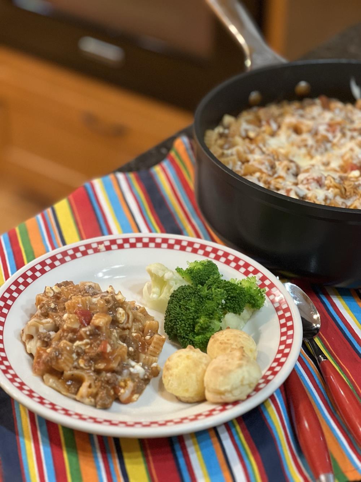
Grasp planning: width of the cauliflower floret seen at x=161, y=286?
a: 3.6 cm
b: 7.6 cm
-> a: 3.6 cm
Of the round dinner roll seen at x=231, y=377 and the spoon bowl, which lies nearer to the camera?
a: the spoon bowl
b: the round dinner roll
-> b: the round dinner roll
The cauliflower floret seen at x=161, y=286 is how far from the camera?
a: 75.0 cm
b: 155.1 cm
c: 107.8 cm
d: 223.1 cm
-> a: 75.0 cm
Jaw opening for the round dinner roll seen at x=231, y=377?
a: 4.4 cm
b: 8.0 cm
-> a: 4.4 cm
